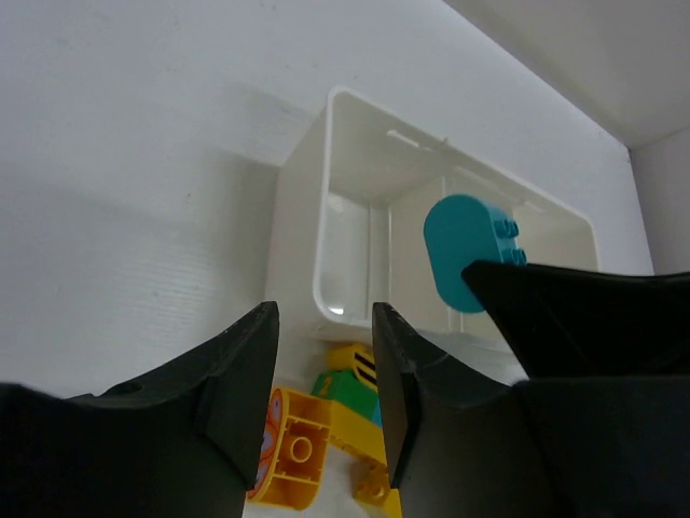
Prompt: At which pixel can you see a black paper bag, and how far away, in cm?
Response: I'd need a view that shows the black paper bag, and this one doesn't.

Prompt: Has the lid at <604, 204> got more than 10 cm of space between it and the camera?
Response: I'd need a view that shows the lid, and this one doesn't.

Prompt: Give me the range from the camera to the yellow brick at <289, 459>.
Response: 22.8 cm.

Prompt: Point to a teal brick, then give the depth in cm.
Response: <466, 251>, 21.7 cm

